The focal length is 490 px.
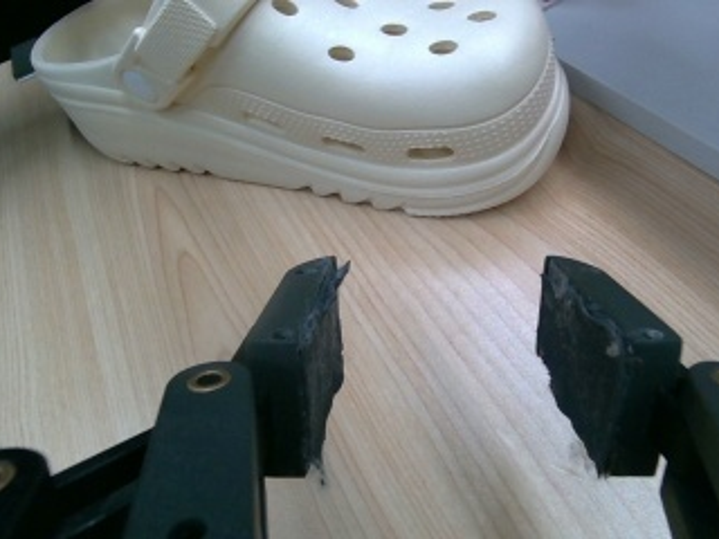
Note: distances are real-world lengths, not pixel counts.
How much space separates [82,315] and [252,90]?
0.402 feet

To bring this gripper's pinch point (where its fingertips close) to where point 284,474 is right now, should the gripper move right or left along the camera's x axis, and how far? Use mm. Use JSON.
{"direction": "left", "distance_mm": 30}

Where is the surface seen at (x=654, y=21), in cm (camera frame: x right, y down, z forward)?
(14.7, -12.4, 23.0)

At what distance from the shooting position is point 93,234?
0.250 metres

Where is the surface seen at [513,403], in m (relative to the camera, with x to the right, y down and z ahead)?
(0.050, 0.044, 0.156)

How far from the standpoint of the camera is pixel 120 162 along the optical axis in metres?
0.277

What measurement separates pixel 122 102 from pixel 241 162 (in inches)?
2.36

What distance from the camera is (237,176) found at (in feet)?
0.791

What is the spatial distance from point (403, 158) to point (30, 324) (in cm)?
18.0

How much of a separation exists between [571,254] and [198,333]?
15.0 centimetres

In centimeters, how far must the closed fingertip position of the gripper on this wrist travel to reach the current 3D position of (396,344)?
6.9

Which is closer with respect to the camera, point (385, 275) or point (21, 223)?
point (385, 275)

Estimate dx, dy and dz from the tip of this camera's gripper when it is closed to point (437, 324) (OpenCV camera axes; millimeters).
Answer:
(10, 12, 66)

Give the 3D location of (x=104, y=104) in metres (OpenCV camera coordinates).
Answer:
(-0.119, -0.078, 0.238)

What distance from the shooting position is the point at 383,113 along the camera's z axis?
17.6 centimetres

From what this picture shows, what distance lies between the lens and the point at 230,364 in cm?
7.5

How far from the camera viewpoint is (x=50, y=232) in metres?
0.258

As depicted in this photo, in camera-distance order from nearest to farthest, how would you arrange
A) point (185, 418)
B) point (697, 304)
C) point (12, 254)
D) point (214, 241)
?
point (185, 418)
point (697, 304)
point (214, 241)
point (12, 254)

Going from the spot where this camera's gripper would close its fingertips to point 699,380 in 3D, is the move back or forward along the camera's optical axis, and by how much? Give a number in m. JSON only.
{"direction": "back", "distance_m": 0.046}

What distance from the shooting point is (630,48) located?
0.733ft

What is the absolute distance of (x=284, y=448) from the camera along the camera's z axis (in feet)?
0.254

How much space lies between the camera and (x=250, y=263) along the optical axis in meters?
0.214

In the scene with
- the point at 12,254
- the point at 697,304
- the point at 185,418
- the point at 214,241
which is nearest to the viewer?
the point at 185,418

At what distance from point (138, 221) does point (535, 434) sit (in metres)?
0.205

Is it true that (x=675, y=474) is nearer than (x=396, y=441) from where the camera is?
Yes

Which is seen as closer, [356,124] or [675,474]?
[675,474]
